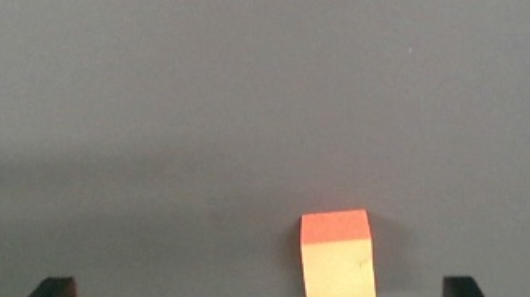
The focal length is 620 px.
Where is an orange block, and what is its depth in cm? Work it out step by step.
Pixel: (336, 241)
Endpoints: (302, 263), (371, 257)
Apparent size = √((371 − 302)² + (263 − 257)²) = 69 px
Actual size ≈ 6.0 cm
Distance = focal length × actual size / apparent size = 620 × 6.0 / 69 = 53.9 cm
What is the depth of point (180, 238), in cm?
59.8
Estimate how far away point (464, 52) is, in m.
0.553
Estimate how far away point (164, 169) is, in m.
0.585
